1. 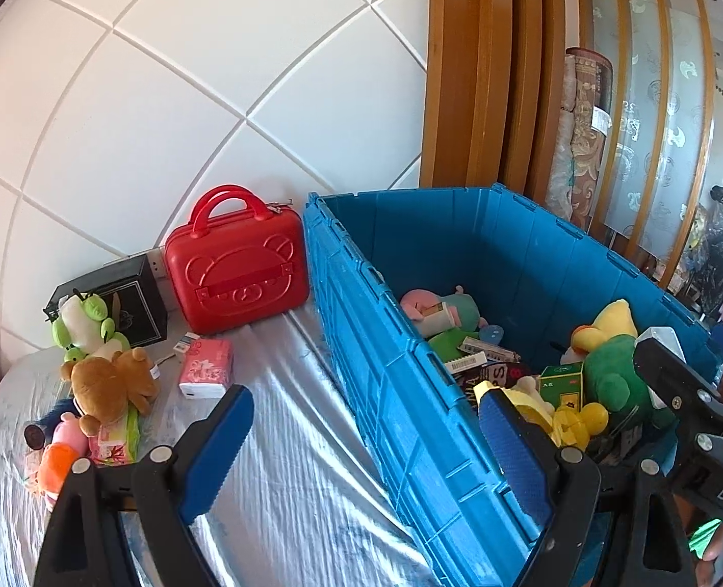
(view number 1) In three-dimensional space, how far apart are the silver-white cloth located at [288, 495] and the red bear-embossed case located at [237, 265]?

41.3 centimetres

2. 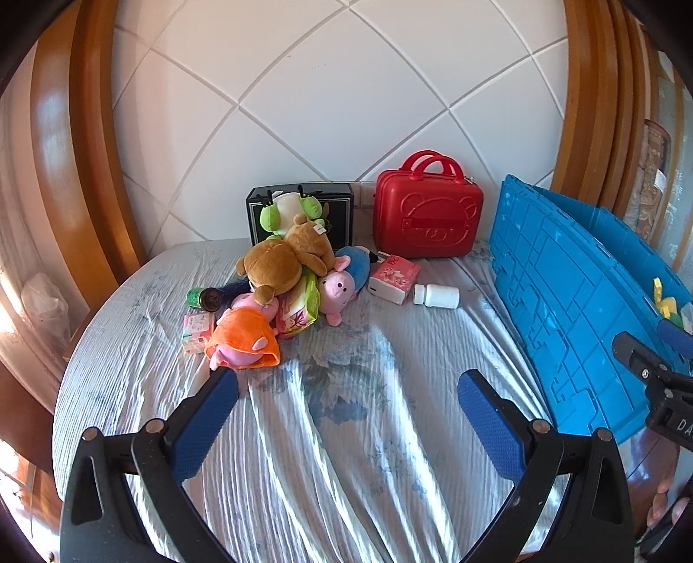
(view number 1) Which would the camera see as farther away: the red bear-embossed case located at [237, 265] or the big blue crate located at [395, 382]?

the red bear-embossed case

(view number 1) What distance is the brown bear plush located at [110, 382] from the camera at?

37.7 centimetres

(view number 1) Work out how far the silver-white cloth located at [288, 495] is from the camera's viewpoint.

36.9 centimetres

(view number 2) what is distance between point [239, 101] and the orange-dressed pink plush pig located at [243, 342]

62.1 centimetres

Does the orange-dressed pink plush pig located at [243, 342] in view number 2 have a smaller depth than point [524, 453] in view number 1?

no

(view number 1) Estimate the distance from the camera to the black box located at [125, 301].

51.7 centimetres

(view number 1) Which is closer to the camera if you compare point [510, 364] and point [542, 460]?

point [542, 460]

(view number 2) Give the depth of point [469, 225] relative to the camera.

65.3 centimetres

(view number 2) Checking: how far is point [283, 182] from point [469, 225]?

53.5 centimetres

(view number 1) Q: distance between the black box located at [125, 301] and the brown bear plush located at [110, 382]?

20.6 centimetres

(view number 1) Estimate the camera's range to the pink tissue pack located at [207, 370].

49.5 centimetres

